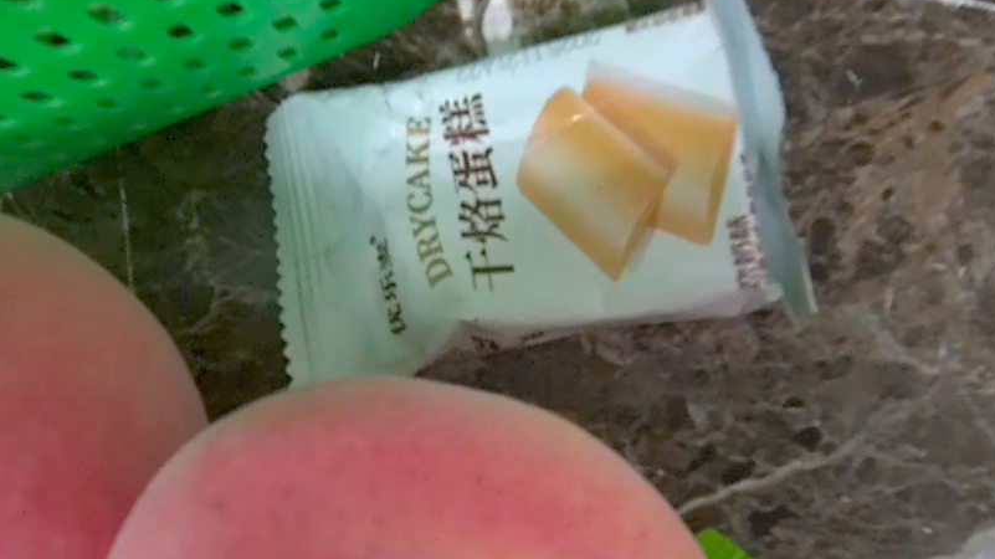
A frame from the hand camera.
Q1. will need to grip the pale snack packet, how wide is it
A rough figure will do. Tell me briefly.
A1. I'd estimate 4 cm.

Q2. What's your best estimate of how long the pale snack packet is? A rough figure will do. Tell me briefly.
A2. About 8 cm.

Q3. Give me the depth of the pale snack packet. A rough figure will do. Tell me briefly.
A3. Estimated at 13 cm.

